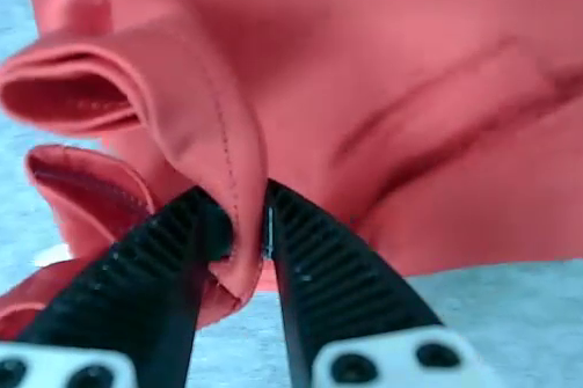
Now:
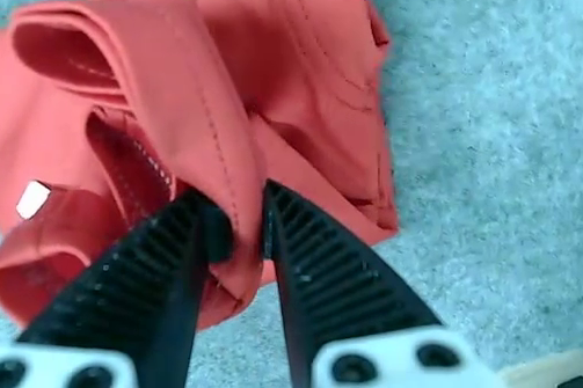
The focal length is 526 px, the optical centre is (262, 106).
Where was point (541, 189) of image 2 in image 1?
out of view
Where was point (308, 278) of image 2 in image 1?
on the gripper
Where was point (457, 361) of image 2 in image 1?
on the gripper
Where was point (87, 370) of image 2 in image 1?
on the gripper
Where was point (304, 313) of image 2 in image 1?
on the gripper
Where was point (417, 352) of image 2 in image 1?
on the gripper
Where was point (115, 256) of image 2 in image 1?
on the gripper
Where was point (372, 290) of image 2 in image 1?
on the gripper
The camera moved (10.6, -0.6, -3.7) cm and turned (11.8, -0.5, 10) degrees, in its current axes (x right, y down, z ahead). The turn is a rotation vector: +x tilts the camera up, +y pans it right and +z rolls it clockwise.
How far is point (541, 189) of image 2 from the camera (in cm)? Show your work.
Same point in image 1: out of view, so can't triangulate
Estimated depth ≈ 24.0 cm
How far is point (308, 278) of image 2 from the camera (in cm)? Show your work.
Same point in image 1: it moves with the camera, so can't triangulate
Estimated depth ≈ 9.3 cm
